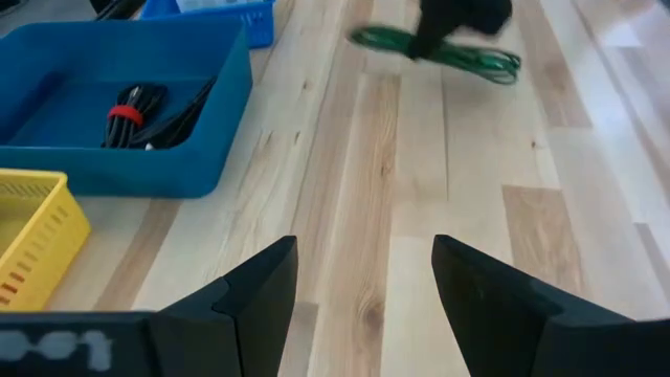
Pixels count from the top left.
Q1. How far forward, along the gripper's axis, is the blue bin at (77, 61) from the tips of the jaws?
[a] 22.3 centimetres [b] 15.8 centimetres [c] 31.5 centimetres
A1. c

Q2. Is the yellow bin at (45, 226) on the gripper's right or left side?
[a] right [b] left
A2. b

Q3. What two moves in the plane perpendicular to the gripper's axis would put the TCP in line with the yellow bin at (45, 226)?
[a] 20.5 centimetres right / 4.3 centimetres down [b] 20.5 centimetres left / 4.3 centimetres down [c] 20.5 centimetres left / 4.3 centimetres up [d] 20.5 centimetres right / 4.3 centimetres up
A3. b

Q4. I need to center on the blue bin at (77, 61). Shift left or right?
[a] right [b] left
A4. b

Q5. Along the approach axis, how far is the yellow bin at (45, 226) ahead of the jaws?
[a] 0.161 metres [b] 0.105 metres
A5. b

